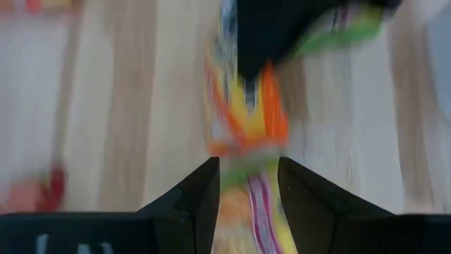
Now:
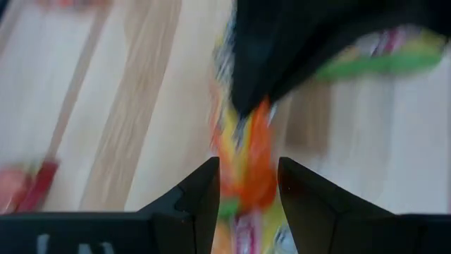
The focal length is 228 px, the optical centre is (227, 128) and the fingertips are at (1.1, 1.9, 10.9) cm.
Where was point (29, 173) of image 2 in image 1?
[42, 185]
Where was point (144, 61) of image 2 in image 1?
[132, 59]
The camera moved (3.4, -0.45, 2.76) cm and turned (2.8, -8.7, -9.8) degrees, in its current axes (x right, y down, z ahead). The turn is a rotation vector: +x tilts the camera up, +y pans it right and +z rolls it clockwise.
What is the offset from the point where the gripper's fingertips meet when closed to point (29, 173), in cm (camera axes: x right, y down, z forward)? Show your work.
Same point in image 1: (42, 185)
Lens distortion: small
Corrected for the turn = (42, 185) rotated by (-2.8, 8.7, 9.8) degrees = (85, 164)
Parallax in x = 85 − 29 = 56 px
Pixels from centre = 85 − 227 = -142 px
Depth = (focal length × move right − pixels from centre × move ahead) / parallax = (228 × 3.4 − (-142) × 2.76) / 56 = (775.2 − (-391.92)) / 56 = 1167.12 / 56 = 20.8 cm
Right of the camera ≈ -18.4 cm
Down from the camera ≈ 4.2 cm
Offset = (right, down, depth) − fingertips = (-18.4, 4.2, 20.8) − (1.1, 1.9, 10.9) = (-19.5, 2.3, 9.9) cm
Would closing now pinch that exact spot? no
